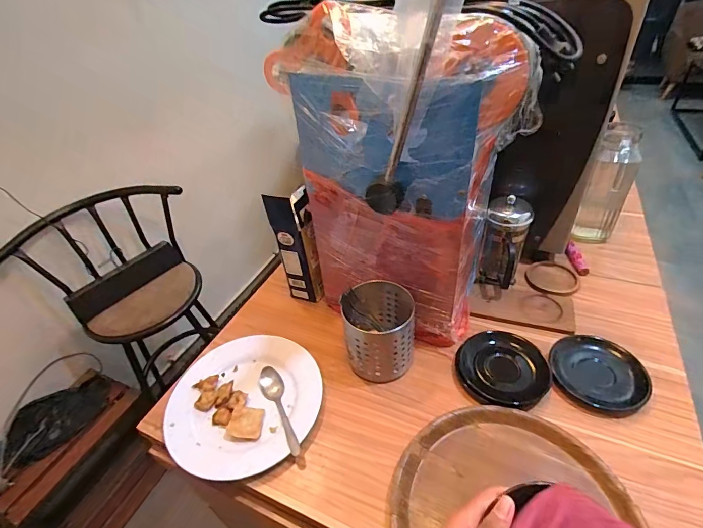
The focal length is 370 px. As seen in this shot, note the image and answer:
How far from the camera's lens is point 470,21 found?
1.312ft

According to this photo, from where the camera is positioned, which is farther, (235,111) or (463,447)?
(235,111)

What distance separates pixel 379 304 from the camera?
0.68m

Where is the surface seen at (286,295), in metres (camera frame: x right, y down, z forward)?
(-0.144, 0.068, 0.816)

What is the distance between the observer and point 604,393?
571 millimetres

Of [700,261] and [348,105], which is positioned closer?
[348,105]

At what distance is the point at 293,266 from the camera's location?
763mm

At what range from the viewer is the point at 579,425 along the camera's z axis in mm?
551

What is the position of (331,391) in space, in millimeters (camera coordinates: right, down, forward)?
(-34, 212, 617)

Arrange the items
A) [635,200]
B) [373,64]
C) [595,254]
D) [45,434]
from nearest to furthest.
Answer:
1. [373,64]
2. [595,254]
3. [635,200]
4. [45,434]

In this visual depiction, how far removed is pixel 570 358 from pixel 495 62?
0.47 metres

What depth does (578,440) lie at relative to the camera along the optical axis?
51.5cm

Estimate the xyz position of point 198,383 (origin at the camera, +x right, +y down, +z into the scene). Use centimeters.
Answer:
(-26.3, 20.6, 64.1)

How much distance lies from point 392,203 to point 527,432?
1.254 feet

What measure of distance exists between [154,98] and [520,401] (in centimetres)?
142.8

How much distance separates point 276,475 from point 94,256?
124.5 cm

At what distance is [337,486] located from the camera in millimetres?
541

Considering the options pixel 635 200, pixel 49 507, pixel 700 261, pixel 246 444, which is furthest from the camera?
pixel 700 261

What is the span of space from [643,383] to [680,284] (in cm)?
217.1

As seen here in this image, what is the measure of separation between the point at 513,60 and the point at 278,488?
625mm

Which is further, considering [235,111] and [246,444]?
[235,111]

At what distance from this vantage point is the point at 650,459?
0.51m

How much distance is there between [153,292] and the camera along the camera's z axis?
132.1cm
